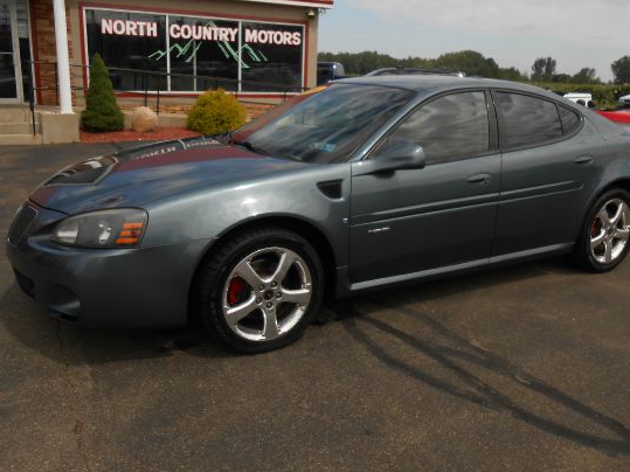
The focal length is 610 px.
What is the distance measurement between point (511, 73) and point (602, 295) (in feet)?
194

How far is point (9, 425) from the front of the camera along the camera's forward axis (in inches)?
109

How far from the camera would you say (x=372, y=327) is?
12.5 feet

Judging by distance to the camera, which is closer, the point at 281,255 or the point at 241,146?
the point at 281,255

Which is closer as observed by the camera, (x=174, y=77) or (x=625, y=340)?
(x=625, y=340)

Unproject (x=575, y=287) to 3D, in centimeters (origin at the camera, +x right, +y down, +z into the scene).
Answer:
(197, 39, 460)

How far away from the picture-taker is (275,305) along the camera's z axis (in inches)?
135

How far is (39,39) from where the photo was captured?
14025mm

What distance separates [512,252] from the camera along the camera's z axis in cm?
431

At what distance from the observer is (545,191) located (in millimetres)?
4294

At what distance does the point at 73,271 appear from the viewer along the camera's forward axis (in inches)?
119

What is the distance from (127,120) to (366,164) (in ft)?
36.6

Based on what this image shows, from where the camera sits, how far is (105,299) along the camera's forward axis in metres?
3.06

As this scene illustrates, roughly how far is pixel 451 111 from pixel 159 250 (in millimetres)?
2105

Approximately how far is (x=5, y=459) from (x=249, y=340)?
1283 millimetres

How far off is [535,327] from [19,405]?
298 centimetres

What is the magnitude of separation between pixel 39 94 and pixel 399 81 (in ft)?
41.3

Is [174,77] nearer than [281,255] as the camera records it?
No

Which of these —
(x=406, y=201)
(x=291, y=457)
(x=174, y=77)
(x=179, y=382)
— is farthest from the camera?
(x=174, y=77)

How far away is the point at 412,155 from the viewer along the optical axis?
3.52 meters

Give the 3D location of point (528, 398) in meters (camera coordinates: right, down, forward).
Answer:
(1.07, 0.81, 3.05)

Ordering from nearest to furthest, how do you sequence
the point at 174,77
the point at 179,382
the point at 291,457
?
1. the point at 291,457
2. the point at 179,382
3. the point at 174,77

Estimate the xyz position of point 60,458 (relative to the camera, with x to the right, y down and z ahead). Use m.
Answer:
(-1.04, 0.91, 2.55)
